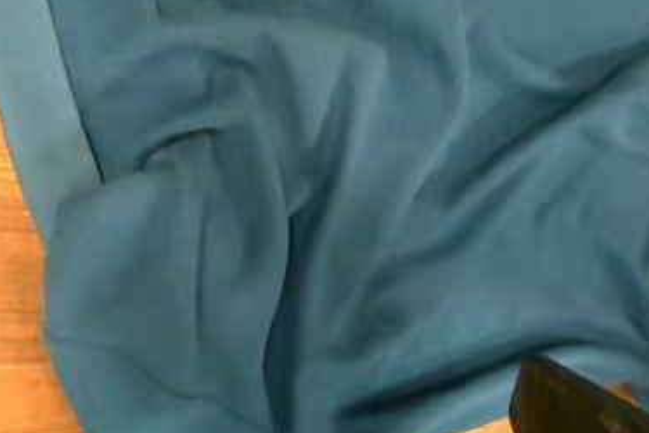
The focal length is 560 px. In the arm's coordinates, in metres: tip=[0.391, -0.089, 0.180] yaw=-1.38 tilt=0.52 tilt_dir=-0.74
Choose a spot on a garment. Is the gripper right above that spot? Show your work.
Garment: pixel (376, 89)
Spot straight below the gripper: (89, 210)
Gap right in the picture ~ 0.149 m
Gap up in the picture ~ 0.052 m
Picture right, in the arm's axes = (cos(yaw), sin(yaw)) = (cos(-1.38), sin(-1.38)) = (0.190, -0.982)
Picture up, in the arm's axes = (-sin(yaw), cos(yaw)) = (0.982, 0.190)
Move = gap right * picture right + gap up * picture up = 0.149 * (0.190, -0.982) + 0.052 * (0.982, 0.190) = (0.079, -0.136) m
Goal = tip + move = (0.391, -0.089) + (0.079, -0.136) = (0.470, -0.225) m
Length of the move = sqrt(0.079**2 + (-0.136)**2) = 0.157 m
Lined up (within 0.02 m)? 0.157 >= 0.02, so no
